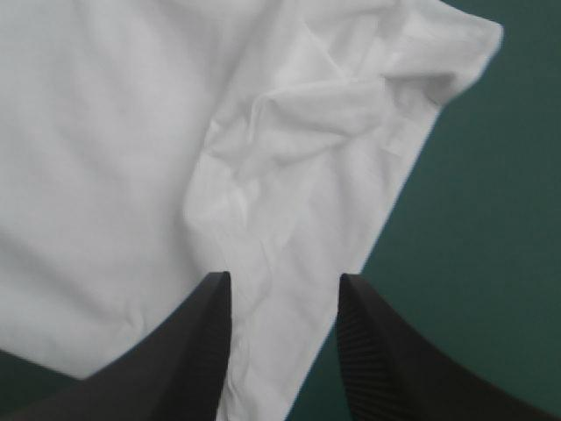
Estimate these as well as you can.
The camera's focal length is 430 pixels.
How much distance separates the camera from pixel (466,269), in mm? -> 249 millimetres
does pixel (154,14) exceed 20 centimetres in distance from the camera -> yes
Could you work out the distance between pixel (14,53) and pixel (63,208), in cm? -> 9 centimetres
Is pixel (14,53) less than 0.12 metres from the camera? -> no
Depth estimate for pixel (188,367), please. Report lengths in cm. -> 8 centimetres
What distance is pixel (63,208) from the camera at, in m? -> 0.24 metres
